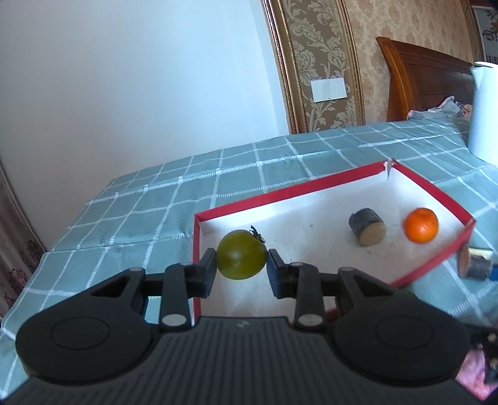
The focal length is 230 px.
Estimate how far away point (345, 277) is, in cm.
8.5
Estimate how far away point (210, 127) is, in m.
0.840
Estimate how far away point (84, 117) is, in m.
0.678
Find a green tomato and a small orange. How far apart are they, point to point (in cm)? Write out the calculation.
Green tomato: at (241, 253), depth ≈ 13.5 cm
Small orange: at (420, 224), depth ≈ 19.5 cm
Difference in the image plane ≈ 19.2 cm
Depth difference = 19.5 - 13.5 = 6.0 cm
Straight-line distance = sqrt(difference in the image plane^2 + depth difference^2) = sqrt(19.2^2 + 6.0^2) = 20.1 cm
